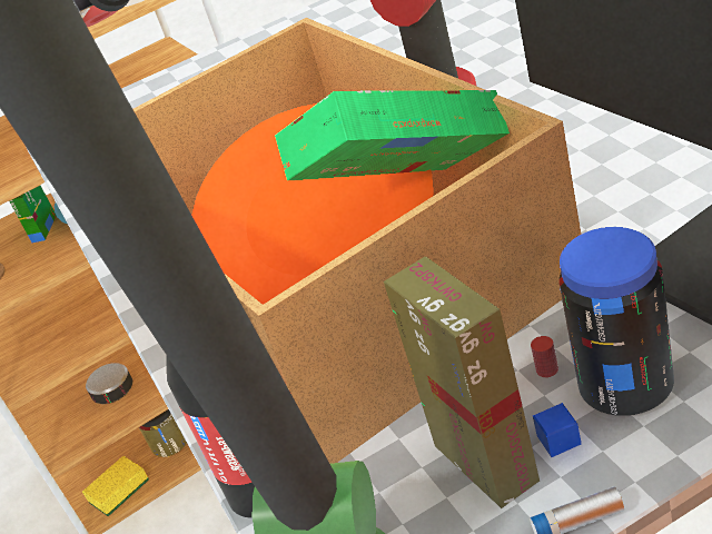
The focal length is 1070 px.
**Depth to the jar at (616, 320), please. (in centimetres) Just the number.**
76.4

**Compute the norm of the vector from the box at (388, 132) to the jar at (616, 320). (in centimetres) Just the number.**
22.9

**between the spot at pixel (428, 79) and the block at (556, 429) which is further from camera**
spot at pixel (428, 79)

**I'm trying to tell which is farther from the camera, the spot at pixel (381, 393) or the spot at pixel (196, 112).**
spot at pixel (196, 112)

**how far away is the spot at pixel (170, 80) from the camera in this shot
(in centimetres) Just the number.**
154.0

